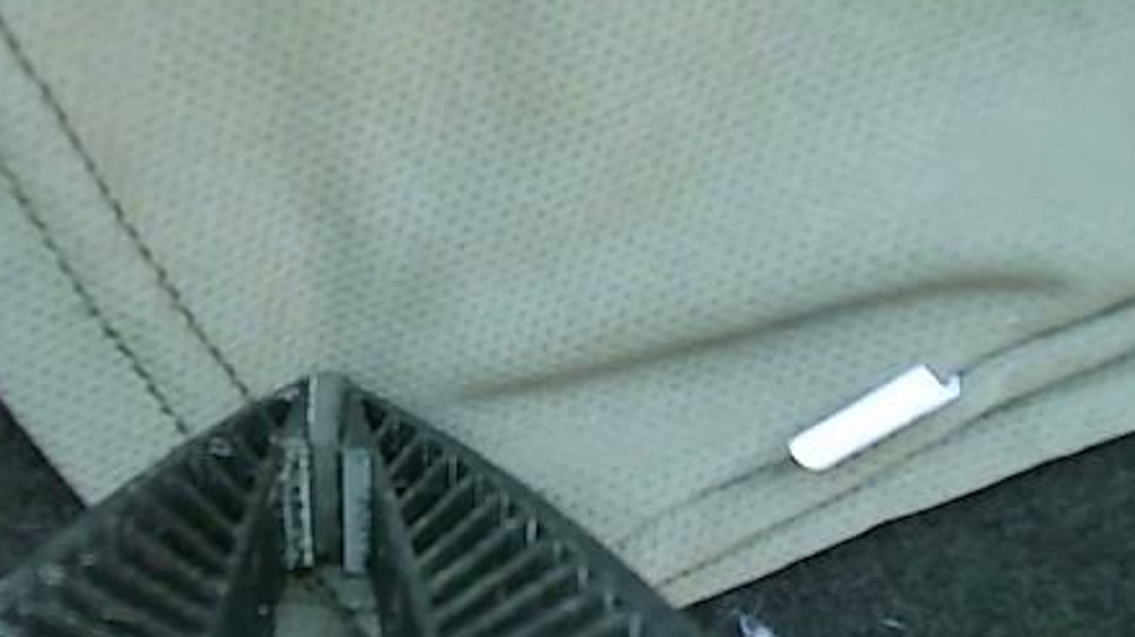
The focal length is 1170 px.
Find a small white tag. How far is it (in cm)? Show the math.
Location: (875, 419)
Edges: (795, 461), (946, 376)
Size in the image = √((946 - 795)² + (461 - 376)²) = 173 px
Actual size ≈ 2.2 cm
Distance = focal length · actual size / size in the image = 1170 · 2.2 / 173 = 14.9 cm
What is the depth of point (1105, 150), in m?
0.148
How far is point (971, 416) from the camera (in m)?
0.148
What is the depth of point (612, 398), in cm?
14.7
